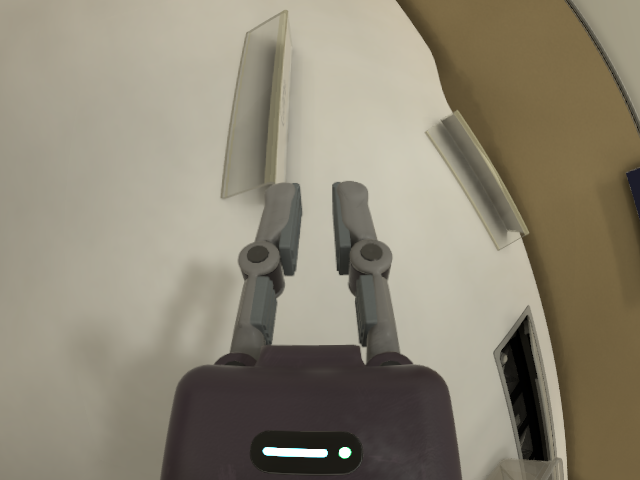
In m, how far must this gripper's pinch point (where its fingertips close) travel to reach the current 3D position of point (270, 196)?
0.02

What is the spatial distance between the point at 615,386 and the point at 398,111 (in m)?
0.63

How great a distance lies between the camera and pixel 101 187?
0.668 ft

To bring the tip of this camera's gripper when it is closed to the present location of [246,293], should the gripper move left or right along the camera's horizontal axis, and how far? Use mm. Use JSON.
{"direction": "left", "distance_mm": 19}

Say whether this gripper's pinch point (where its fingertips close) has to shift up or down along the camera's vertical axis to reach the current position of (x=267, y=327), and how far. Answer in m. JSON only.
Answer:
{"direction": "down", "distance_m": 0.033}

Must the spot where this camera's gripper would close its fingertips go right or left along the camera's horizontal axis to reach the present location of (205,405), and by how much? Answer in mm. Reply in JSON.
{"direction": "left", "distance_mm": 20}

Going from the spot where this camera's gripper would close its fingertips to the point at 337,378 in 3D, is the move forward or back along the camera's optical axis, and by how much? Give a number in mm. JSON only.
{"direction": "back", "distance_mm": 63}

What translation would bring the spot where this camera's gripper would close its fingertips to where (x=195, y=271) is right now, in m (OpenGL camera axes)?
(-0.090, -0.032, -0.107)

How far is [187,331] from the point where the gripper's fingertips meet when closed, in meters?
0.15

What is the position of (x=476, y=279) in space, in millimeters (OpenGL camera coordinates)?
(200, -50, -381)

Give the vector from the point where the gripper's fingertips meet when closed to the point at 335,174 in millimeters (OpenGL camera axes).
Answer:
(16, 54, -189)

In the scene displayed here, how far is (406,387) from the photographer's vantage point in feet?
0.18

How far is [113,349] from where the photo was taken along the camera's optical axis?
0.18 metres

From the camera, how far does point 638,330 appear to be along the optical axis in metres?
0.34

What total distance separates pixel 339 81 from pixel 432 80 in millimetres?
197

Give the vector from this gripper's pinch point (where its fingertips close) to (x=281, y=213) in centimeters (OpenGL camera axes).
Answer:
(-1.2, 0.0, 1.1)

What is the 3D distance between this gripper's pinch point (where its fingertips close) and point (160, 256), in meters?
0.15

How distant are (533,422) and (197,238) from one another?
0.68 meters

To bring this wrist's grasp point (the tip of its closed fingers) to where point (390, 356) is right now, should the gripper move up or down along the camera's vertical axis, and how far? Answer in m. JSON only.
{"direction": "down", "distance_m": 0.036}

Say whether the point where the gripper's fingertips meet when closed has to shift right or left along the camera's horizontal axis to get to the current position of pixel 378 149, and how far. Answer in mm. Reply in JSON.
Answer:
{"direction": "right", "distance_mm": 66}
